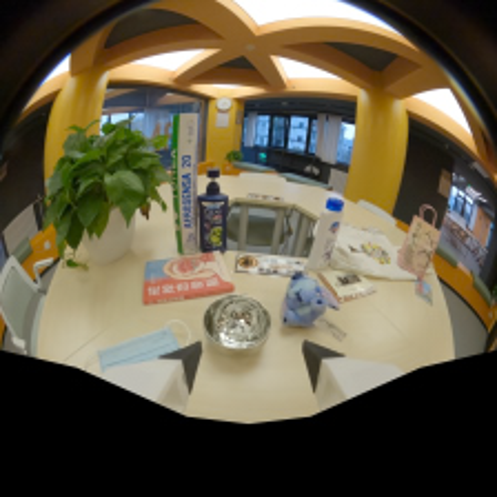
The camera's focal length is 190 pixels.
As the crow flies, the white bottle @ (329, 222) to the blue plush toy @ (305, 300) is 22.6 cm.
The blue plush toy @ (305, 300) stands 8.0 cm high.
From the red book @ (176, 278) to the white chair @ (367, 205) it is 139.8 cm.
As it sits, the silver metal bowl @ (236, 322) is 6.2 cm tall.
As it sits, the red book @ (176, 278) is 1.5 cm tall.
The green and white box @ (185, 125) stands 37.1 cm high.
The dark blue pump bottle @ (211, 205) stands 18.3 cm high.
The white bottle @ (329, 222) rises 19.5 cm from the table.
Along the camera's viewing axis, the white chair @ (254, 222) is 132.5 cm out.
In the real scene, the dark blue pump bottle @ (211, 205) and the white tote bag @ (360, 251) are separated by 55.1 cm, point to point.
